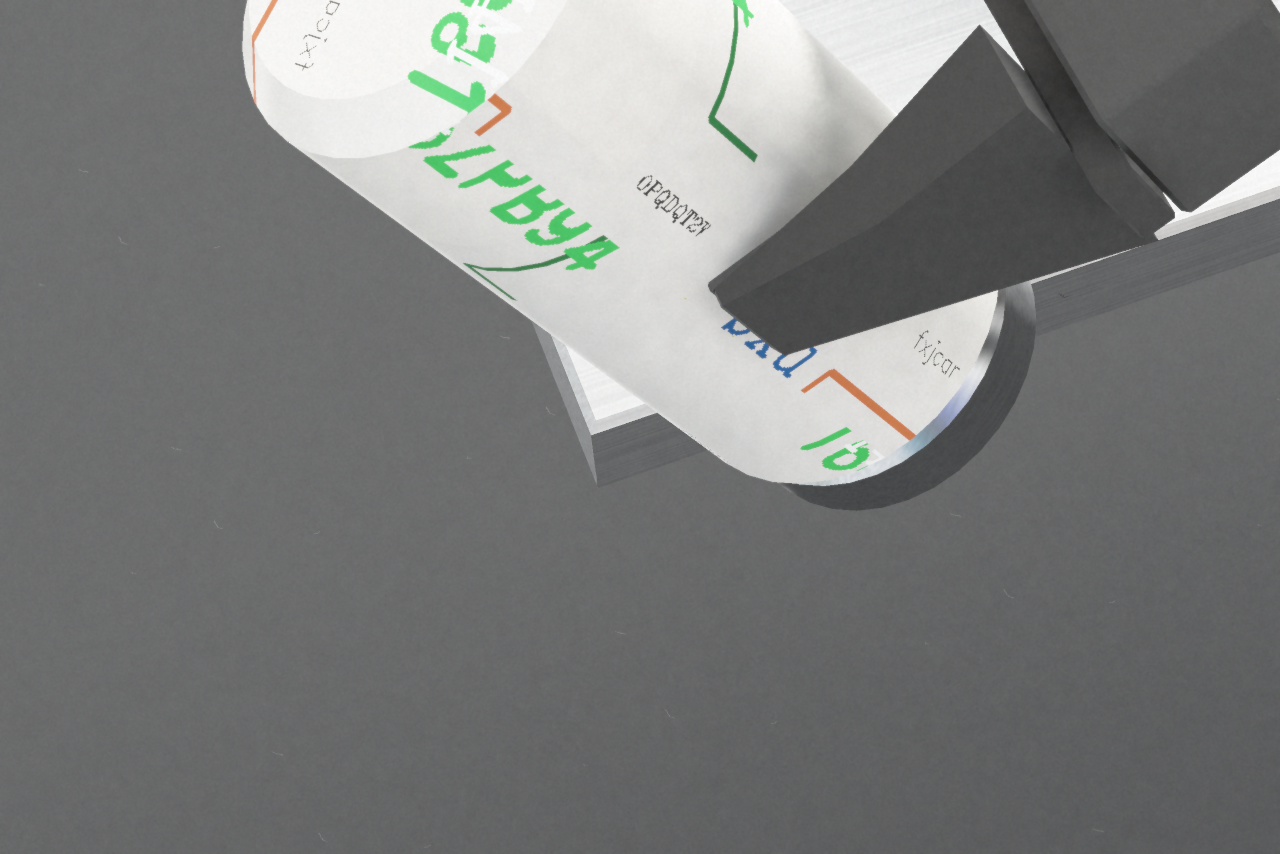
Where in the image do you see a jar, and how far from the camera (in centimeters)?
(643, 209), 47.0 centimeters

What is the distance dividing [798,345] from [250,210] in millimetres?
1067

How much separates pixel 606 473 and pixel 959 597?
0.726 m

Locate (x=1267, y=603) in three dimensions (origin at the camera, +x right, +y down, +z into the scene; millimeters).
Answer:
(271, 76, 1423)

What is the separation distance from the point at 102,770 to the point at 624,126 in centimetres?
99.9

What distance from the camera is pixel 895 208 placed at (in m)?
0.465

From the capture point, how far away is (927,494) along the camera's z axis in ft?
4.769

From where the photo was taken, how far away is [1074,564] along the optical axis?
143.5 cm

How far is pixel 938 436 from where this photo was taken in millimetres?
537

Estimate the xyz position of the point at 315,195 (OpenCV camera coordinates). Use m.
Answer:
(-0.152, -0.108, 1.538)

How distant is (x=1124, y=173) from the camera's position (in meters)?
0.453

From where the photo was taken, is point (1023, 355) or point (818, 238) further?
point (1023, 355)

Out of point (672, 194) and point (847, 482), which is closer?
point (672, 194)

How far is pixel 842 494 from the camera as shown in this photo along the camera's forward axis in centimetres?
54.8

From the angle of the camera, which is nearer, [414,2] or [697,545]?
[414,2]

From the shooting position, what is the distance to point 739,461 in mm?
538

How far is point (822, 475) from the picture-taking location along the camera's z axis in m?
0.535
